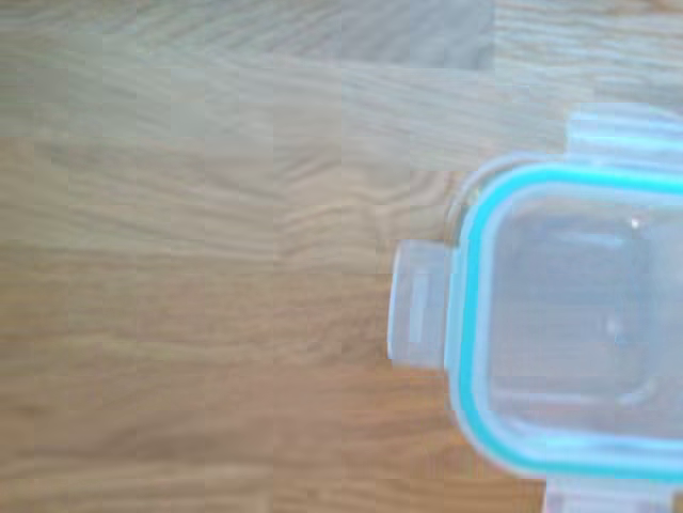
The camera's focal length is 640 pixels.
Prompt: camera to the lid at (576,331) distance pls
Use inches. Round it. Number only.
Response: 12

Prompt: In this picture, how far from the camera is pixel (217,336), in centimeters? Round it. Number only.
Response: 30

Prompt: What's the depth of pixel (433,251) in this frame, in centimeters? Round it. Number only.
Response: 31

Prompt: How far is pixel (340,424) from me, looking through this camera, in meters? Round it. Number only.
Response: 0.30

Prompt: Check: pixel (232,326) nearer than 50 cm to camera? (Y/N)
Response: Y.

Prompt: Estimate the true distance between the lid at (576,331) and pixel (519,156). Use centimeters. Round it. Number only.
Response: 9

